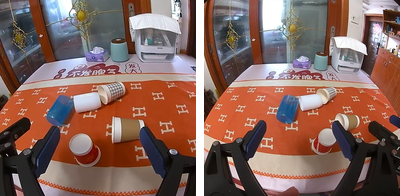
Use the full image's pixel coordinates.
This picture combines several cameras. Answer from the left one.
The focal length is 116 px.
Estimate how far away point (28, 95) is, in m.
0.59
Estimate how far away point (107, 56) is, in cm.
77.4
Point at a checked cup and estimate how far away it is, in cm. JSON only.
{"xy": [112, 91], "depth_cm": 41.3}
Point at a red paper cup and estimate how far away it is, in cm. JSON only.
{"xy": [85, 150], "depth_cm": 23.7}
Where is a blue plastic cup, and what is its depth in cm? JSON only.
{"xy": [60, 110], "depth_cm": 39.0}
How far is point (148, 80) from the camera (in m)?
0.52
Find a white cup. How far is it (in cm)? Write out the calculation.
Location: (87, 101)
Endpoints: (74, 104), (100, 99)
Size in pixels = sqrt((100 - 74)^2 + (104 - 99)^2) = 26 px
True size ≈ 9.5 cm
Distance = focal length * true size / size in pixels = 116 * 9.5 / 26 = 42.4 cm
